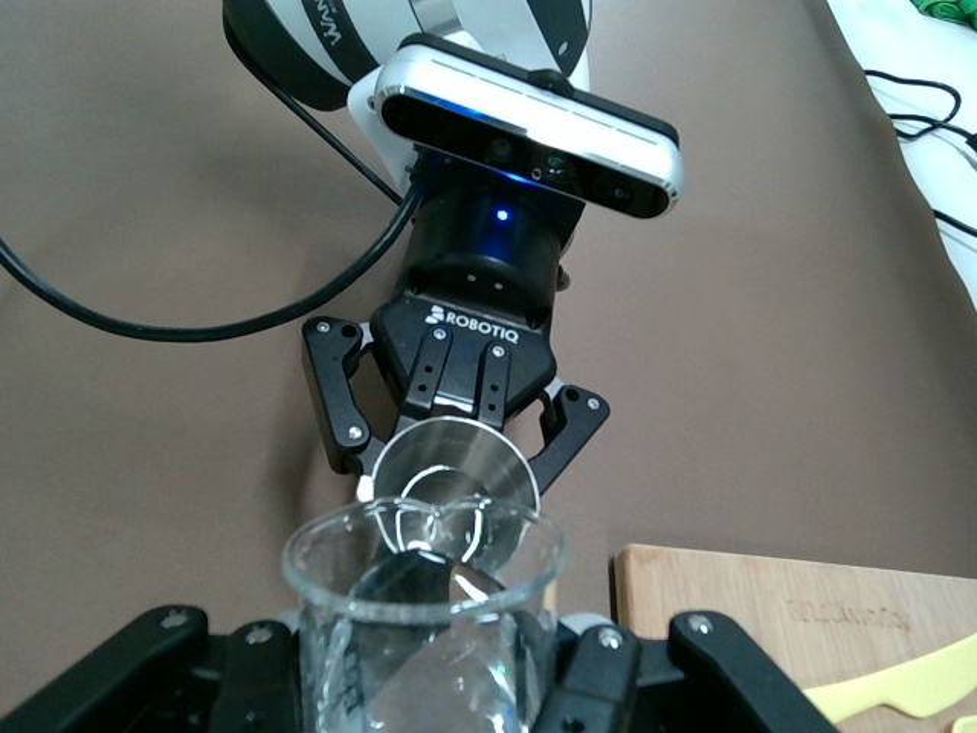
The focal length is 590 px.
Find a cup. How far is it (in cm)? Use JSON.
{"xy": [429, 629], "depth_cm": 9.9}
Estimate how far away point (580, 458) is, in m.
0.336
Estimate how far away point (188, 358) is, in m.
0.323
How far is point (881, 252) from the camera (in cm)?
50.7
